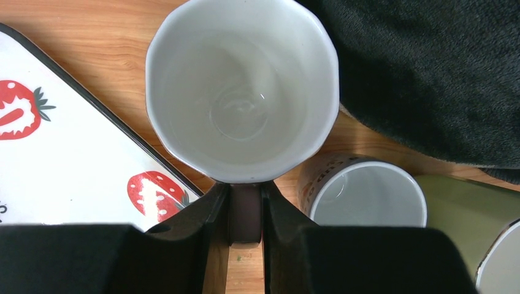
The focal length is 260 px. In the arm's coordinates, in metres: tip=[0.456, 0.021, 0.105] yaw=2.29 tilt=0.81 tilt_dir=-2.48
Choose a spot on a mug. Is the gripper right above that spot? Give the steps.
Mug: at (243, 71)
Spot straight below the gripper: (247, 179)
Error right in the picture ≈ -0.003 m
Error up in the picture ≈ 0.059 m
Picture right, in the arm's axes = (cos(yaw), sin(yaw)) = (cos(2.29), sin(2.29)) = (-0.659, 0.752)
Picture up, in the arm's axes = (-sin(yaw), cos(yaw)) = (-0.752, -0.659)
Move = error right · picture right + error up · picture up = -0.003 · (-0.659, 0.752) + 0.059 · (-0.752, -0.659) = (-0.042, -0.041) m
Target = tip + move = (0.456, 0.021) + (-0.042, -0.041) = (0.414, -0.020) m
Length of the move = √((-0.042)² + (-0.041)²) = 0.059 m
Lined up (within 0.02 m)? 0.059 ≥ 0.02, so no
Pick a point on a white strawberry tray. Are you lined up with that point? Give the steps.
White strawberry tray: at (85, 174)
Spot straight below the gripper: (247, 179)
Error right in the picture ≈ -0.134 m
Error up in the picture ≈ -0.010 m
Picture right, in the arm's axes = (cos(yaw), sin(yaw)) = (cos(2.29), sin(2.29)) = (-0.659, 0.752)
Picture up, in the arm's axes = (-sin(yaw), cos(yaw)) = (-0.752, -0.659)
Move = error right · picture right + error up · picture up = -0.134 · (-0.659, 0.752) + (-0.010) · (-0.752, -0.659) = (0.096, -0.094) m
Target = tip + move = (0.456, 0.021) + (0.096, -0.094) = (0.552, -0.073) m
Length of the move = √(0.096² + (-0.094)²) = 0.134 m
Lined up (within 0.02 m)? 0.134 ≥ 0.02, so no
